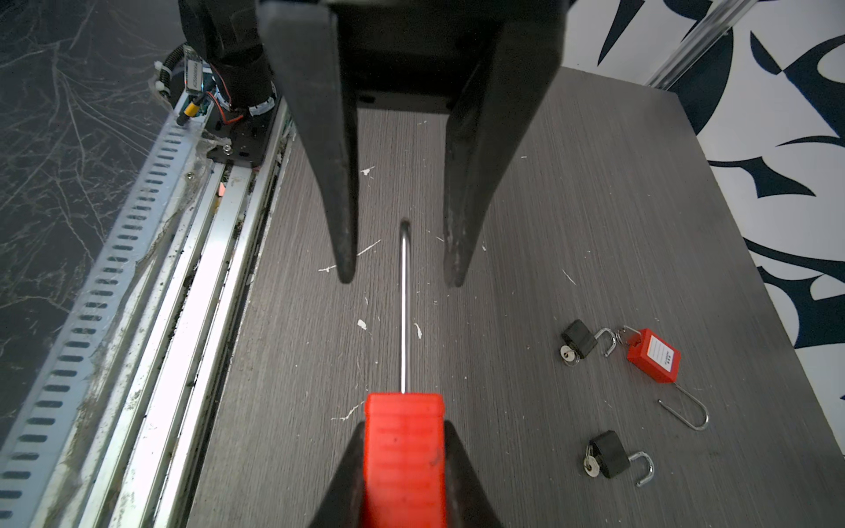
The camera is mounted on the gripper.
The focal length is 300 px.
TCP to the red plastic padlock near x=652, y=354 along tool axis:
19.3 centimeters
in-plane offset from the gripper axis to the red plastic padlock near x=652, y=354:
right by 28.7 centimeters, then down by 14.8 centimeters
